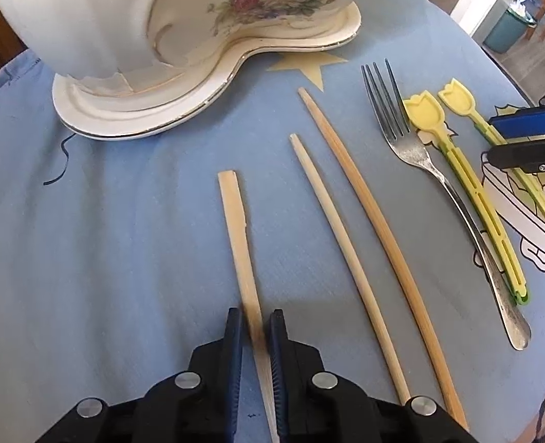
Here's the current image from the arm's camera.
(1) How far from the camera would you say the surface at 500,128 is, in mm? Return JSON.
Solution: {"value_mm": 167}
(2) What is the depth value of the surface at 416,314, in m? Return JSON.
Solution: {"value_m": 0.129}
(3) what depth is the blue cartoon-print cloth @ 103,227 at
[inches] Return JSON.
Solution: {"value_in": 4.9}
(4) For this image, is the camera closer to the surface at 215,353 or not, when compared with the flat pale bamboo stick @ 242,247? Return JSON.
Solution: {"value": true}
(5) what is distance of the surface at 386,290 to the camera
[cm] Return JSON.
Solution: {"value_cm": 13.2}
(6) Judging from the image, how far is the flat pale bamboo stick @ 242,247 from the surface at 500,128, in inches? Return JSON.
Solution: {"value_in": 7.4}
